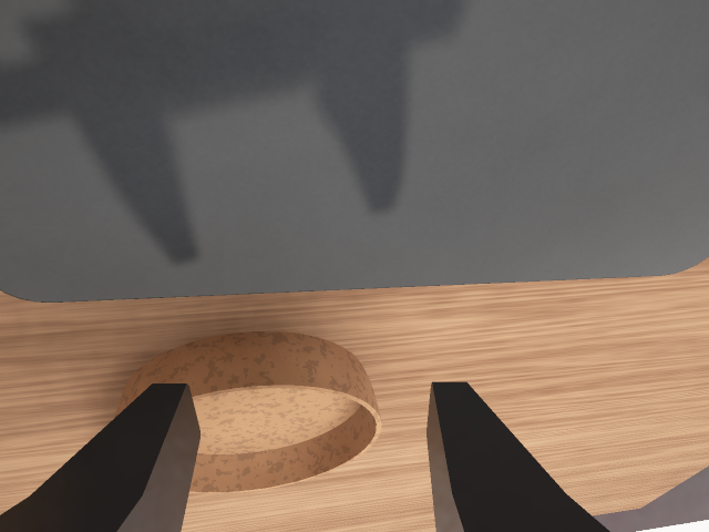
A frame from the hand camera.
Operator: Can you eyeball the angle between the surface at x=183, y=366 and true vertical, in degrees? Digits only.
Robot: 7
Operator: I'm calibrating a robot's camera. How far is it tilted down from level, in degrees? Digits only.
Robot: 37
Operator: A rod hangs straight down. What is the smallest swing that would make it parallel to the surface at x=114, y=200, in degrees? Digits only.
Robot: 90
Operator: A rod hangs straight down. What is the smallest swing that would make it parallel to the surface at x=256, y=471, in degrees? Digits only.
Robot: 3
